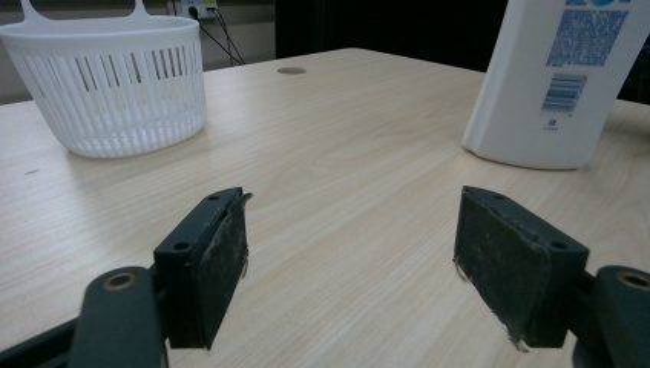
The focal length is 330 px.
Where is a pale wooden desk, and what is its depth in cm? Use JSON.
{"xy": [345, 154], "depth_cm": 30.3}
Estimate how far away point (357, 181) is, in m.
0.263
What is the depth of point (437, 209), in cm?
23.5
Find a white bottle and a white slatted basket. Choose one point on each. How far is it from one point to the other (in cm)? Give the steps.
White bottle: at (560, 78), depth ≈ 25.7 cm
White slatted basket: at (115, 85), depth ≈ 24.4 cm
Gap across the image ≈ 33.8 cm
Depth gap = 25.7 - 24.4 = 1.3 cm
Distance = √(gap across the image² + depth gap²) = √(33.8² + 1.3²) = 33.8 cm
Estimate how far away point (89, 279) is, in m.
0.166
